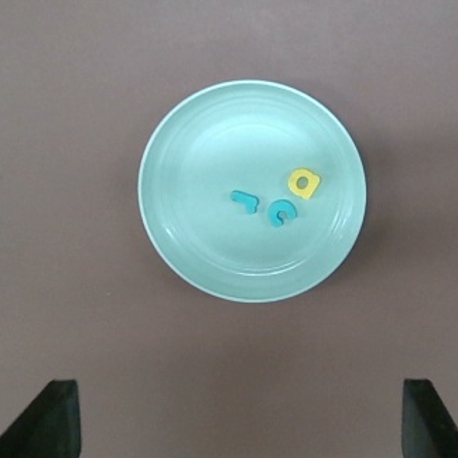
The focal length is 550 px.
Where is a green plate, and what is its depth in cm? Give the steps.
Pixel: (249, 238)
Endpoints: (139, 191), (365, 191)
Size in pixels = 365 − 139 = 226 px
True size ≈ 19.6 cm
Depth = focal length × true size / size in pixels = 550 × 19.6 / 226 = 47.7 cm
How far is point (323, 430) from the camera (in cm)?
54.3
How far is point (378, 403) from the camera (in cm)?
53.4
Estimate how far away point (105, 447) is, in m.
0.560
